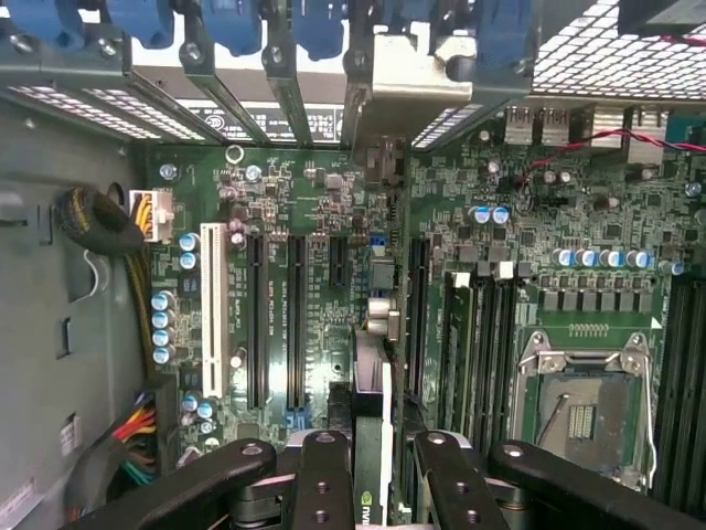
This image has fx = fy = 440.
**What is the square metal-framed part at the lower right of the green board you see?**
It is a CPU socket.

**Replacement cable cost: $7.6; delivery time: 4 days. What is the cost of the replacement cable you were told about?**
$7.6

**does the thin green gpu card near <374, 419> sit further than 30 centimetres away from the lens**
No.

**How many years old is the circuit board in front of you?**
Can't tell from the photo.

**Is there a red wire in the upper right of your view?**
Yes, there is.

**Quick one: depth of the spot at pixel <210, 245> in cm?**
20.6

**i need the depth for the spot at pixel <34, 500>
Give it in cm.**
14.8

